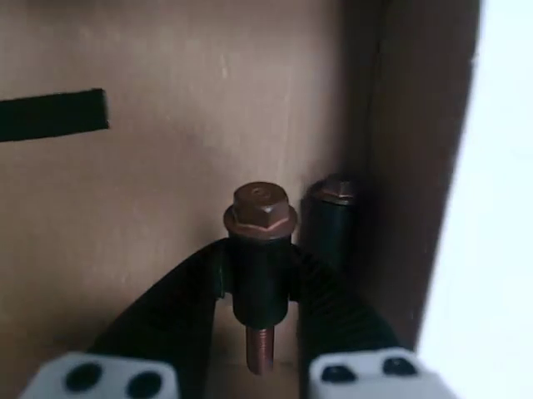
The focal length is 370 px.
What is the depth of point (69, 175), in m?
0.17
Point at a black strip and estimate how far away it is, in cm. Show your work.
Location: (50, 115)
Endpoints: (50, 94), (55, 136)
Size in pixels = √((55 − 50)² + (136 − 94)²) = 42 px
Physical size ≈ 1.9 cm
Depth = focal length × physical size ÷ size in pixels = 370 × 1.9 ÷ 42 = 16.7 cm
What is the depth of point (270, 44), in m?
0.17
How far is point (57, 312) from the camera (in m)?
0.18
